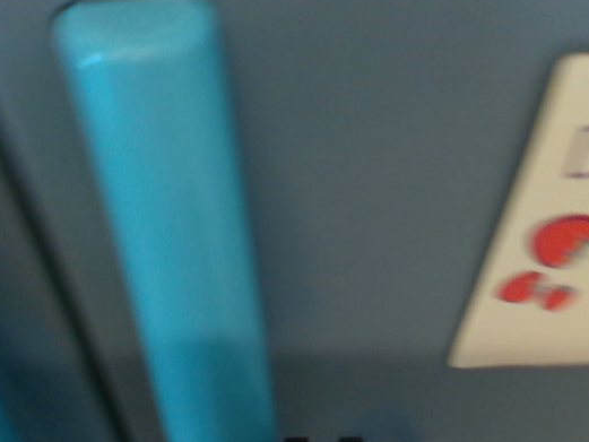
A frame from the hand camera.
<question>distance camera point (268, 263)
A rough figure will do.</question>
<answer>approx. 12 centimeters</answer>
<question>How far off is point (328, 337) from whoever took this picture? A rough figure will do.</question>
<answer>approx. 14 centimeters</answer>
<question>Compute the depth of point (292, 383) in camera coordinates. A rough figure will do.</question>
<answer>approx. 14 centimeters</answer>
<question>Give me the direct distance from point (105, 266) to point (268, 263). A rough figure will do.</question>
<answer>approx. 3 centimeters</answer>
<question>For my depth test, please say which of point (337, 327) and point (365, 106) is the farther object.</question>
<answer>point (337, 327)</answer>
<question>Find the depth of point (105, 266). A rough figure will do.</question>
<answer>approx. 12 centimeters</answer>
